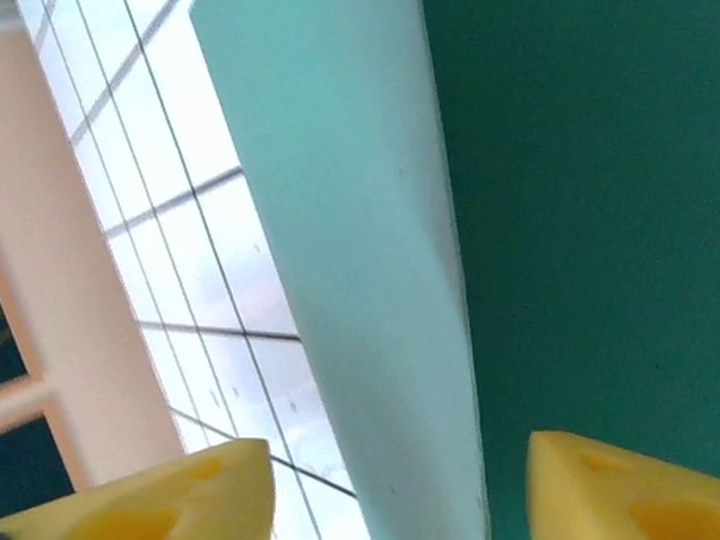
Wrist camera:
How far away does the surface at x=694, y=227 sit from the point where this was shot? 147 mm from the camera.
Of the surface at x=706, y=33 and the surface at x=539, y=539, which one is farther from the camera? I think the surface at x=706, y=33.
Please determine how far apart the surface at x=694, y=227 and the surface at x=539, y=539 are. Looks like 92 mm.
